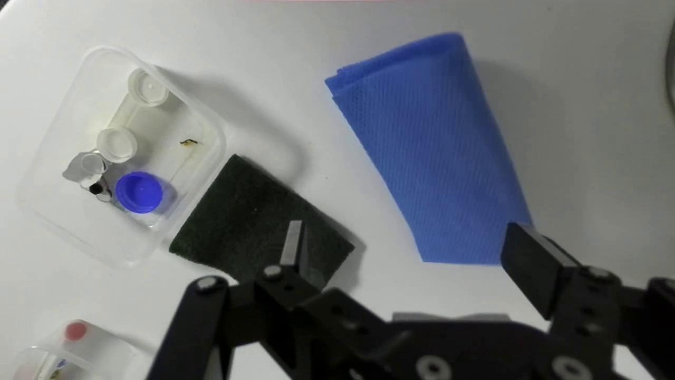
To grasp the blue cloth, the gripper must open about 9.4 cm.
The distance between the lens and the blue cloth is 28.0 cm.
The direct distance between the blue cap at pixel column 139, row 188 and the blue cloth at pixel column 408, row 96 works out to 25.5 cm.
